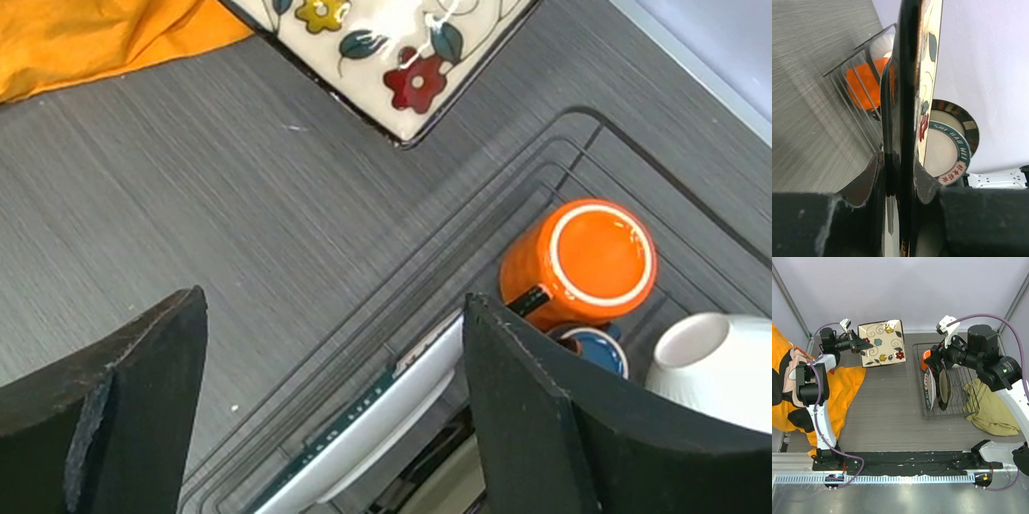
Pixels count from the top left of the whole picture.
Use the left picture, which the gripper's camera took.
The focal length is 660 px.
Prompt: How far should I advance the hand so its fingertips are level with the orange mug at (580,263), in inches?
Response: 7.0 in more.

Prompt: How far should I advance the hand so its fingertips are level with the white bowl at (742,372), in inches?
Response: 4.3 in more.

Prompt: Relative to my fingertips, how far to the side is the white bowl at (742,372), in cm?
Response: Estimate: 24.9 cm right.

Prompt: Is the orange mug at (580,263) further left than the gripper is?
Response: no

